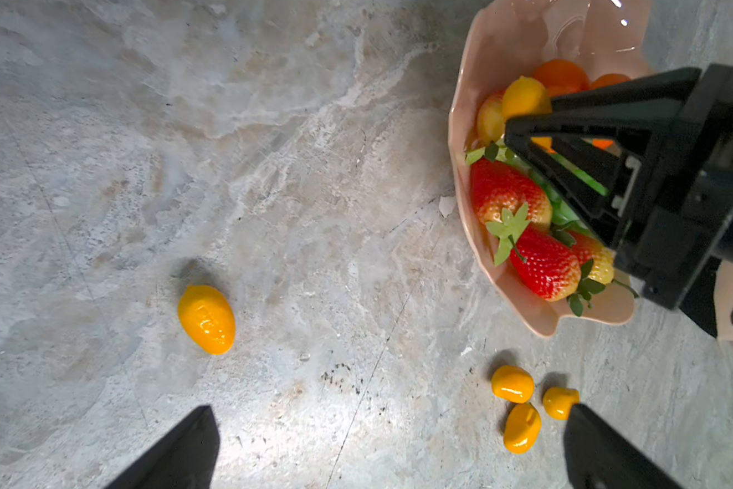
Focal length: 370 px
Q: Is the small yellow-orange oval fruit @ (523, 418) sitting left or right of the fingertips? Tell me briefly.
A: The small yellow-orange oval fruit @ (523, 418)? right.
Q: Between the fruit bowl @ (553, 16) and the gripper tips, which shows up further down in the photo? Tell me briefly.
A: In the photo, the gripper tips appear further down.
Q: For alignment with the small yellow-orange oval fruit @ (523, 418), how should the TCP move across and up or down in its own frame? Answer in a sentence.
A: It's 11.1 centimetres to the right and 20.0 centimetres down in the gripper's frame.
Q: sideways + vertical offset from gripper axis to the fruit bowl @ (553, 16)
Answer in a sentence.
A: Aligning the claw with the fruit bowl @ (553, 16) in the gripper frame takes 12.2 centimetres to the right and 8.2 centimetres up.
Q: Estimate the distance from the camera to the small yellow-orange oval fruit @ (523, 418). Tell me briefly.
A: Estimated at 31.2 centimetres.
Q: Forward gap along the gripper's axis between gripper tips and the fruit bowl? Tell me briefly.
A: Approx. 24.9 centimetres.
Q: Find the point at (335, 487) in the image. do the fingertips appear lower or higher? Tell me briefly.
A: The fingertips are higher in the image.
